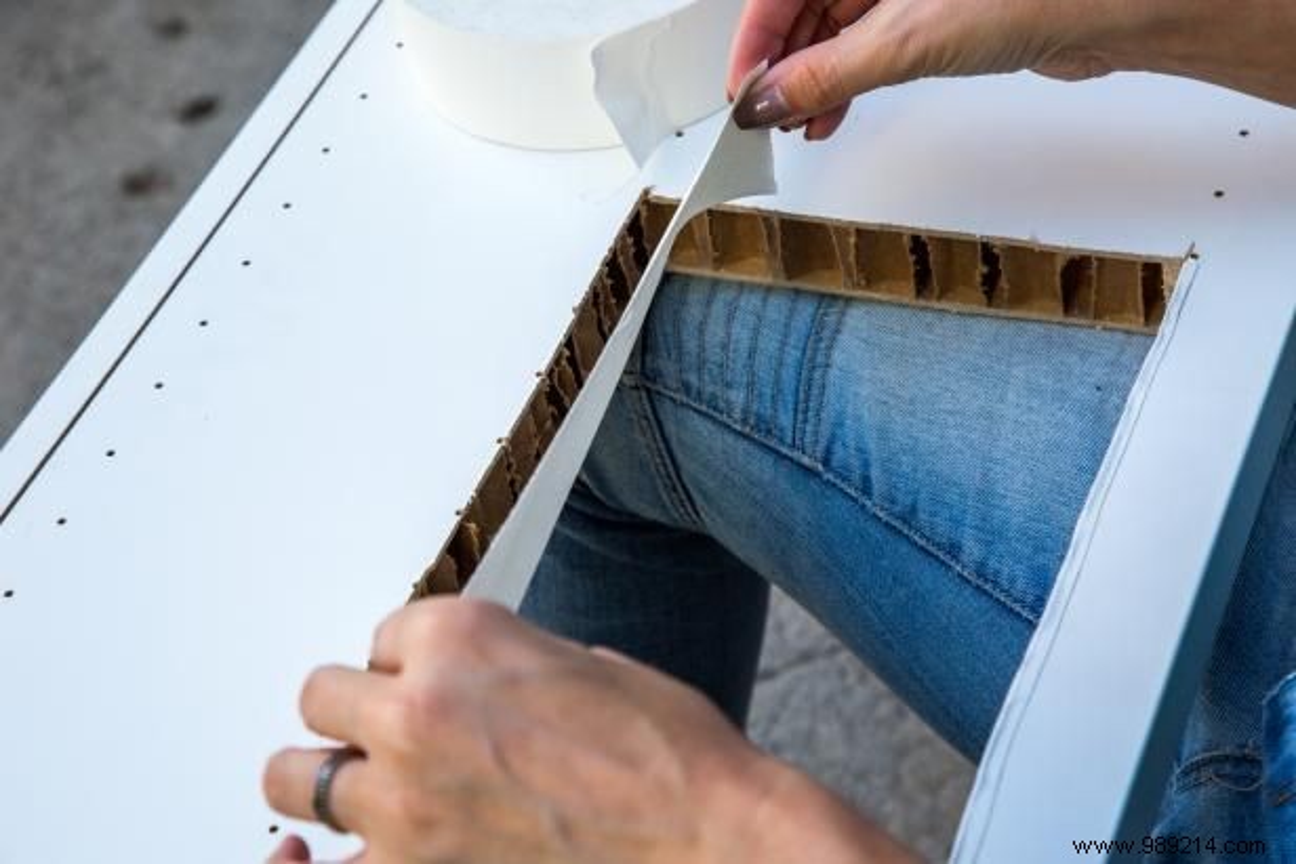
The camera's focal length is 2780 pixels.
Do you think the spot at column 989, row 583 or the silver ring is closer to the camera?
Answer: The silver ring.
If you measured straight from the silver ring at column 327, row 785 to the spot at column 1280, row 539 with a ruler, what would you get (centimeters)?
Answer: 33.2 centimeters.
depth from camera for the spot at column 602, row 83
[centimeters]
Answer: 99.7 centimeters.
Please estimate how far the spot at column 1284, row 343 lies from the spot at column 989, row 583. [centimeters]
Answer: 12.7 centimeters.
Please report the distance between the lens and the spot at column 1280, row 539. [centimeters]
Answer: 92.7 centimeters.
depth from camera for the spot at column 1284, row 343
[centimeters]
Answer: 93.4 centimeters.
